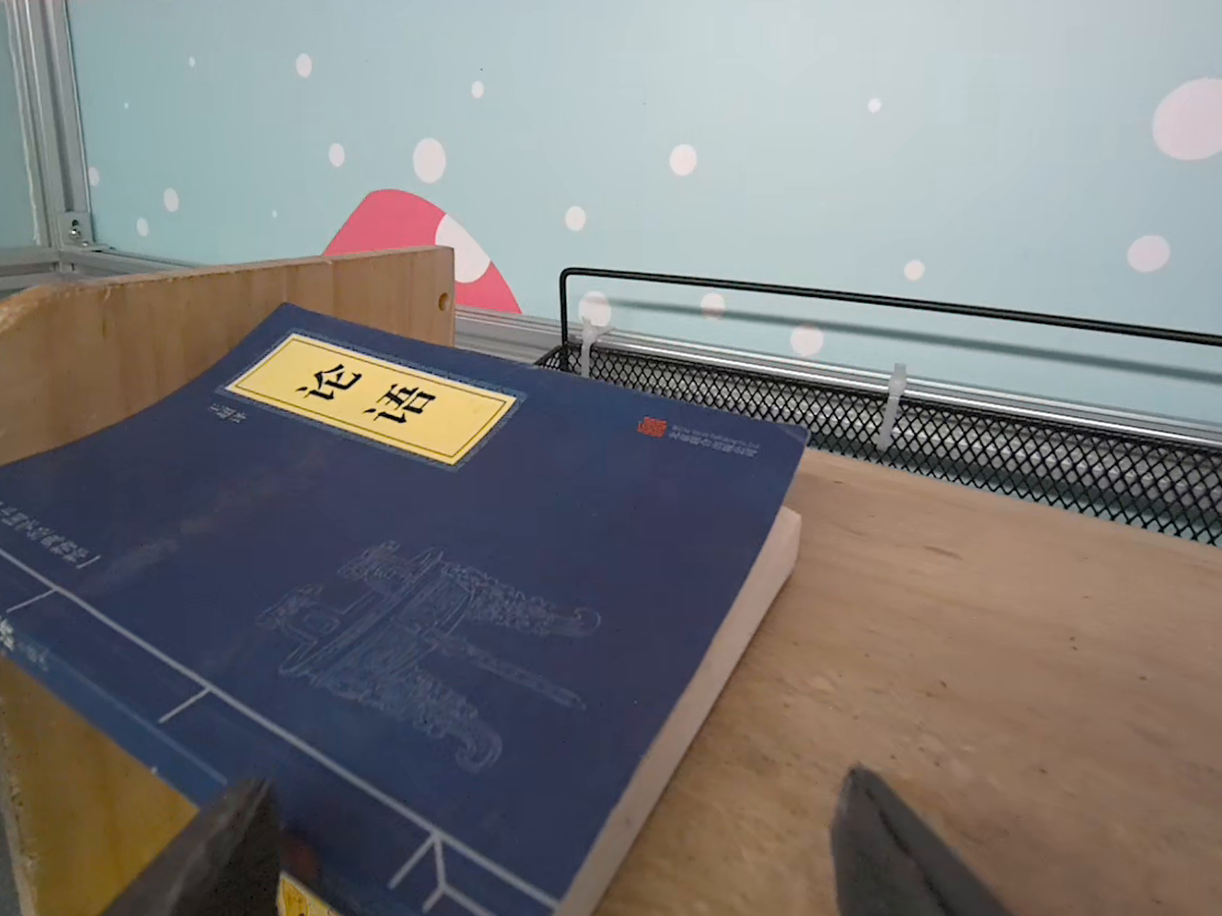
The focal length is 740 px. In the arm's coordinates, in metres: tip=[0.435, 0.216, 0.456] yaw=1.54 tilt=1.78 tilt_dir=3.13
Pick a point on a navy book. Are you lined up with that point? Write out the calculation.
Navy book: pixel (406, 577)
Spot straight below the gripper: (539, 893)
Offset right in the picture ≈ -0.029 m
Offset up in the picture ≈ 0.061 m
Picture right, in the arm's axes = (cos(yaw), sin(yaw)) = (cos(1.54), sin(1.54)) = (0.031, 1.000)
Picture up, in the arm's axes = (-sin(yaw), cos(yaw)) = (-1.000, 0.031)
Move = offset right × picture right + offset up × picture up = -0.029 × (0.031, 1.000) + 0.061 × (-1.000, 0.031) = (-0.062, -0.027) m
Target = tip + move = (0.435, 0.216) + (-0.062, -0.027) = (0.373, 0.189) m
Length of the move = √((-0.062)² + (-0.027)²) = 0.068 m
Lined up (within 0.02 m)? 0.068 ≥ 0.02, so no
